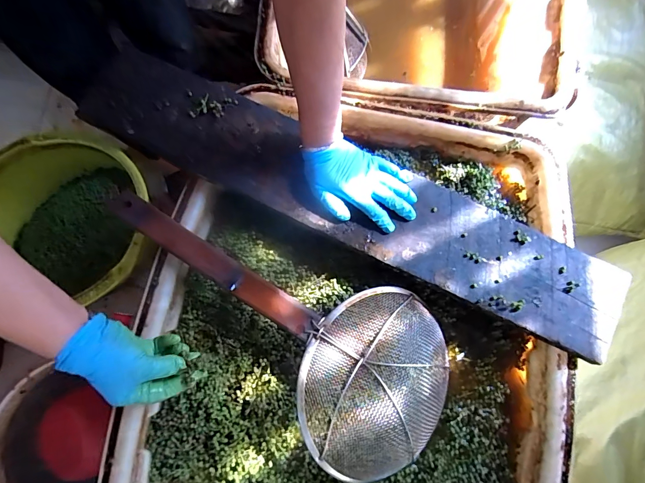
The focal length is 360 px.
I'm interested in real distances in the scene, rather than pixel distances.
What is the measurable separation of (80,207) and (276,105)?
1.826 feet

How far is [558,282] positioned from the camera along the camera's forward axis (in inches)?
19.38

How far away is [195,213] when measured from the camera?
550 millimetres

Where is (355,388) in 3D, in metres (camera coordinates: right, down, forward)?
(0.042, 0.181, 0.440)

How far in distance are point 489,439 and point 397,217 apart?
34.9cm

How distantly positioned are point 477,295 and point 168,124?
514 millimetres

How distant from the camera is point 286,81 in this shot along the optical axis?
599 millimetres

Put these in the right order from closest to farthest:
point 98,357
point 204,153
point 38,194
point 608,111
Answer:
point 98,357 → point 204,153 → point 608,111 → point 38,194

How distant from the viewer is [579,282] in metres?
0.488

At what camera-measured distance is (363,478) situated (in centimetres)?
46.1

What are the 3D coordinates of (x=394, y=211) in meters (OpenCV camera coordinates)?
(0.103, -0.043, 0.511)

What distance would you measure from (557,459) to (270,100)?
2.198 feet

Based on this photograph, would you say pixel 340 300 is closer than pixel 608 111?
Yes

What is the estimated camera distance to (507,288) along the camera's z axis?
0.490 meters

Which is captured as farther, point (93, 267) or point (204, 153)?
point (93, 267)

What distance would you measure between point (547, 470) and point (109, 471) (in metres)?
0.568

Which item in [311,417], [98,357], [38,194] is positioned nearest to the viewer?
[98,357]

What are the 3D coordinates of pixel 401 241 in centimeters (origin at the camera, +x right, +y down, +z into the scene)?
(11.3, 0.0, 50.7)

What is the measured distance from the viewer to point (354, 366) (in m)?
0.447

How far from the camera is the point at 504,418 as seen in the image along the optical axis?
0.517 metres

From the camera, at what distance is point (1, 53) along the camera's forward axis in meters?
1.195

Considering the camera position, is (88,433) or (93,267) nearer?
(88,433)
